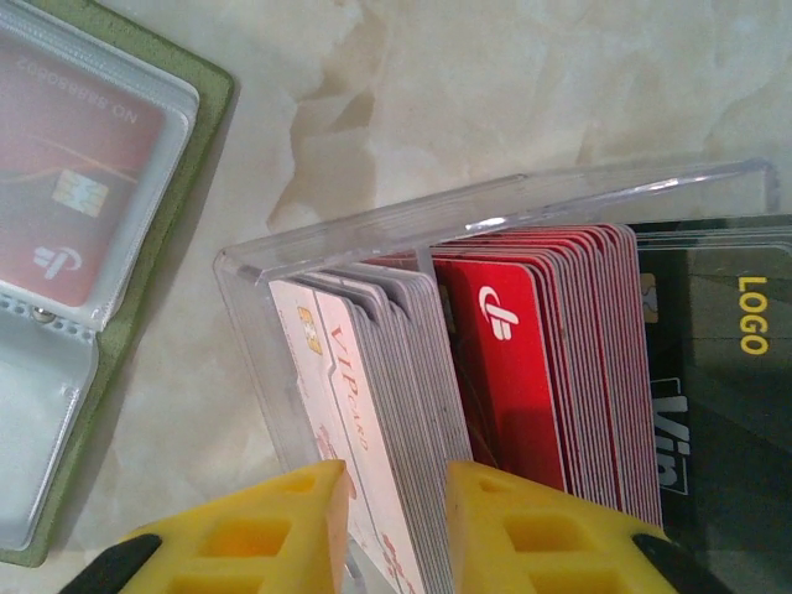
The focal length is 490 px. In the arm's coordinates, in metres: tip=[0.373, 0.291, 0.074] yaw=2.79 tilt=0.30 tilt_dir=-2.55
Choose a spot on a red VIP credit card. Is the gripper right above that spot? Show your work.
Red VIP credit card: pixel (78, 136)
Where the gripper would land: (394, 471)
Gap right in the image ≈ -0.068 m
Gap up in the image ≈ 0.070 m
Image right, in the arm's axes = (cos(yaw), sin(yaw)) = (cos(2.79), sin(2.79)) = (-0.939, 0.344)
Image up, in the arm's axes = (-sin(yaw), cos(yaw)) = (-0.344, -0.939)
Move = gap right × image right + gap up × image up = -0.068 × (-0.939, 0.344) + 0.070 × (-0.344, -0.939) = (0.040, -0.089) m
Target = tip + move = (0.373, 0.291) + (0.040, -0.089) = (0.413, 0.202) m
Length of the move = √(0.040² + (-0.089)²) = 0.098 m
Lined up (within 0.02 m)? 0.098 ≥ 0.02, so no
